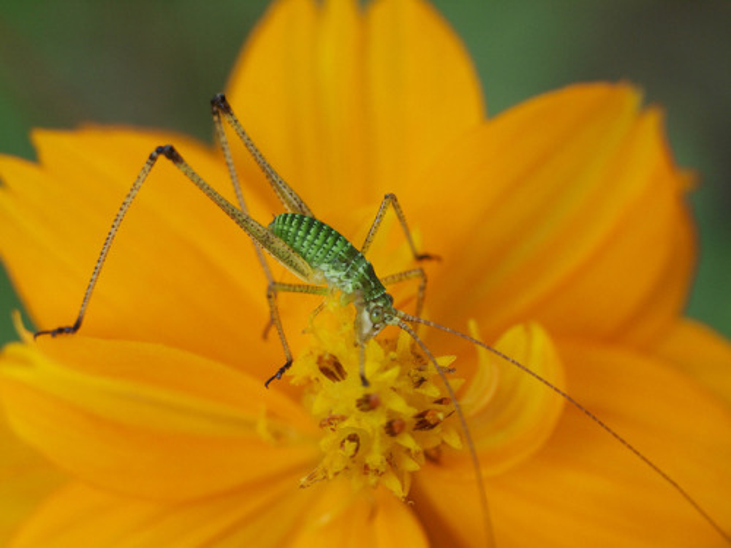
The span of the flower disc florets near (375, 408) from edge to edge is 1 cm.
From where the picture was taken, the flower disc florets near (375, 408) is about 7 cm away.
